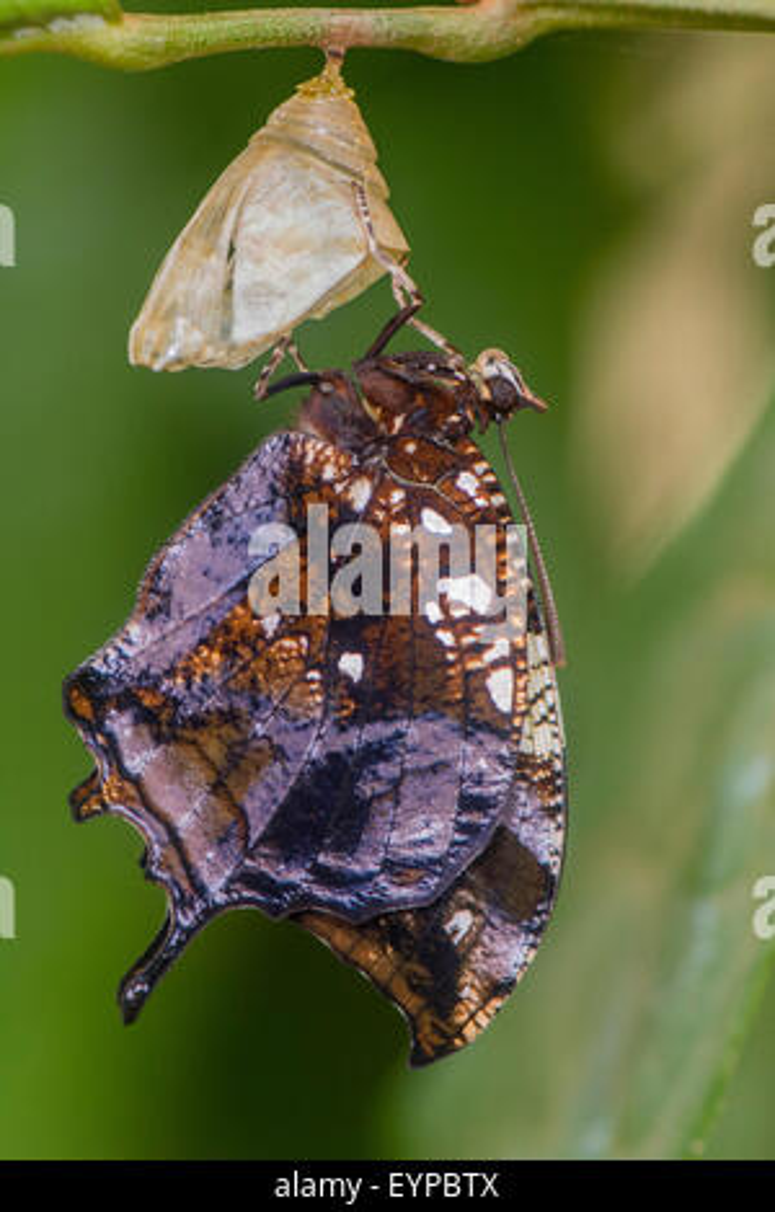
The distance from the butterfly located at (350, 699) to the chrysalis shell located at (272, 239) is 0.031 m.
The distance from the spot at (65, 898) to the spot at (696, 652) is 0.052 m.
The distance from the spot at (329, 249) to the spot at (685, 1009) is 0.051 m.
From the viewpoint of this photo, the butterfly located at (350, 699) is 0.136 m away.
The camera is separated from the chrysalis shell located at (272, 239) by 0.124 m.
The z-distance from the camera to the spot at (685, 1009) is 0.128 m.
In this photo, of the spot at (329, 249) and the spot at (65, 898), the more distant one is the spot at (65, 898).
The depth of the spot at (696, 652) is 0.138 m.
